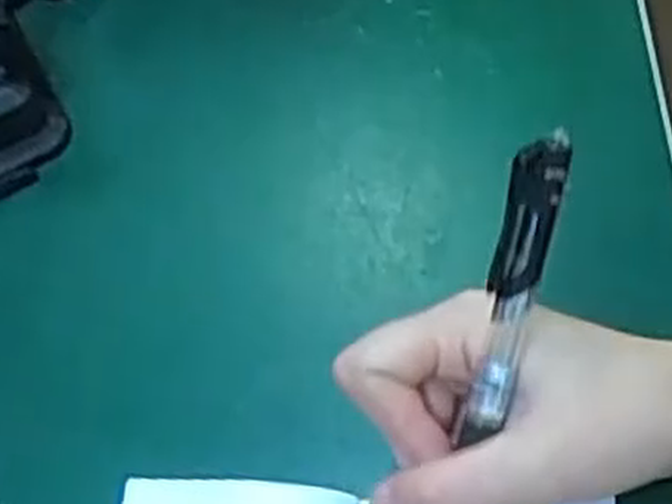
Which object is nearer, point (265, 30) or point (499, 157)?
point (499, 157)

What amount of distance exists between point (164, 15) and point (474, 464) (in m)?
0.272

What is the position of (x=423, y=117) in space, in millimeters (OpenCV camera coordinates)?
(36, -53, 463)

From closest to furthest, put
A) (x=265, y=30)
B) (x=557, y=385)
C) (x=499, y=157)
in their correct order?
(x=557, y=385) → (x=499, y=157) → (x=265, y=30)

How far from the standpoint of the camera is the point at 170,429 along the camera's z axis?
1.382ft

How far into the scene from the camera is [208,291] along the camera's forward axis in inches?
17.64

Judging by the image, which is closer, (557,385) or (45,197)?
(557,385)

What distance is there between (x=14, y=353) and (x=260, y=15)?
0.569ft

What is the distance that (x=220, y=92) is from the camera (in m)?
0.491

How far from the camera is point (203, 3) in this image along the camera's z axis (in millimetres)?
511

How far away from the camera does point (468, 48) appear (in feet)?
1.564

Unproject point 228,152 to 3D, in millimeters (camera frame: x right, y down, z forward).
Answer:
(-42, -39, 476)

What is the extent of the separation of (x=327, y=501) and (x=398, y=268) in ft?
0.327

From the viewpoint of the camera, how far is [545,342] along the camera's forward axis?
1.114 ft

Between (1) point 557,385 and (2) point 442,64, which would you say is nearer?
(1) point 557,385

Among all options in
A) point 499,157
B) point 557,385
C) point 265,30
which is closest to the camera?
point 557,385

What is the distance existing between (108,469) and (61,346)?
0.057 m

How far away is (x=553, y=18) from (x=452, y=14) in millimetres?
42

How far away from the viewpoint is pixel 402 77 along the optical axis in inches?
18.66

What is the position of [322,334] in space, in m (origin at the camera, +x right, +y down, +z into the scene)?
(-0.004, 0.031, 0.429)

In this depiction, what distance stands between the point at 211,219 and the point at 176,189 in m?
0.022

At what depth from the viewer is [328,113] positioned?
47.5 cm

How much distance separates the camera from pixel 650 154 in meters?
0.423
